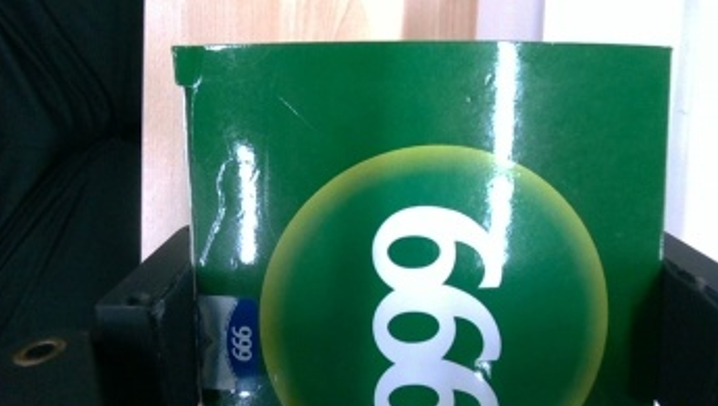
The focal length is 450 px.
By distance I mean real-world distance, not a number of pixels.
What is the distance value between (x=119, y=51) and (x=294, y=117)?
421 millimetres

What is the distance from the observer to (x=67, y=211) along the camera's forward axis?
386mm

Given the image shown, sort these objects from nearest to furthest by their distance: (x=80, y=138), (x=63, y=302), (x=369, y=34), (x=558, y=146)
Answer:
(x=558, y=146), (x=369, y=34), (x=63, y=302), (x=80, y=138)

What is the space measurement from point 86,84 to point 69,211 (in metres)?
0.11

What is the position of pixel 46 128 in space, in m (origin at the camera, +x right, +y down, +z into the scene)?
(-0.256, -0.061, 0.382)

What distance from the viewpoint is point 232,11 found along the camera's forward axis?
0.924ft

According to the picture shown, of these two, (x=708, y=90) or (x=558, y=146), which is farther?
(x=708, y=90)

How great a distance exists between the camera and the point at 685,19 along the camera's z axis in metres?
0.30

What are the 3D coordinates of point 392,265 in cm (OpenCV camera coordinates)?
(0.5, 0.8, 6.1)

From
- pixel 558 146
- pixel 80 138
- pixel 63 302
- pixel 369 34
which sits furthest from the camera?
pixel 80 138

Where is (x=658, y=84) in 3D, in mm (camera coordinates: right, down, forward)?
(41, -16, 60)

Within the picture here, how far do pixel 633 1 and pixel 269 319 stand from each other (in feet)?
1.10

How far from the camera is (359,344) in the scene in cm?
6.2

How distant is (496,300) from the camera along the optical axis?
6.1 centimetres

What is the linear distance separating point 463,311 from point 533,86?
0.03m

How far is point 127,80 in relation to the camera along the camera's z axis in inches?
16.50

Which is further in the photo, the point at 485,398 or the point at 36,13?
the point at 36,13

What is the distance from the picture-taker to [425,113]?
6.0 cm

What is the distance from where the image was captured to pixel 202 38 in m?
0.28

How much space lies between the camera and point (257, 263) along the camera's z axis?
0.208ft

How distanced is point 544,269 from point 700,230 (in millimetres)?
320

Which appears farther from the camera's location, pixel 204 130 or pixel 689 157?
pixel 689 157

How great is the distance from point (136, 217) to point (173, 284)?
1.251 ft
